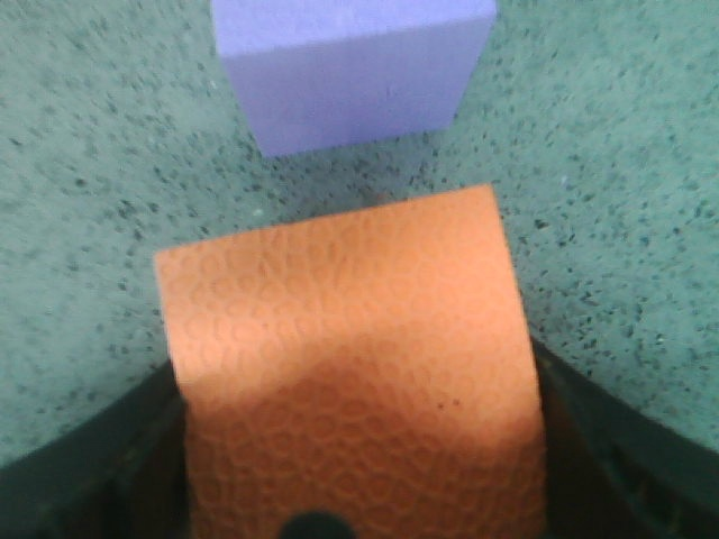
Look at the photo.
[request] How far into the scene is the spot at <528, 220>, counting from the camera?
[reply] 170 mm
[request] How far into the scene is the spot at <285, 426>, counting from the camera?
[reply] 89 mm
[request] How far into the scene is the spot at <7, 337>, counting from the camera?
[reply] 160 mm
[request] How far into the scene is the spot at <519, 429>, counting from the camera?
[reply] 92 mm
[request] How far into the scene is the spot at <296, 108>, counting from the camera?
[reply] 145 mm
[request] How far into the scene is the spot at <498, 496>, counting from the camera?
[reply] 91 mm
